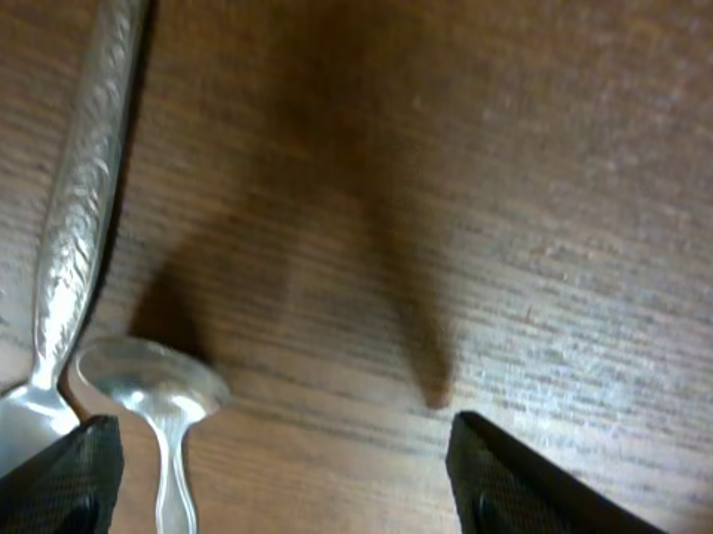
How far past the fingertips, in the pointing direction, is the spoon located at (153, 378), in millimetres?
6 mm
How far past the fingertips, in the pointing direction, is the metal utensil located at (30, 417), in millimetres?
7 mm
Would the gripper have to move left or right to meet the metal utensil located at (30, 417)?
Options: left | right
left
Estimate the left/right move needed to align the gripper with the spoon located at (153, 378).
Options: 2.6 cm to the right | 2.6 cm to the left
2.6 cm to the left
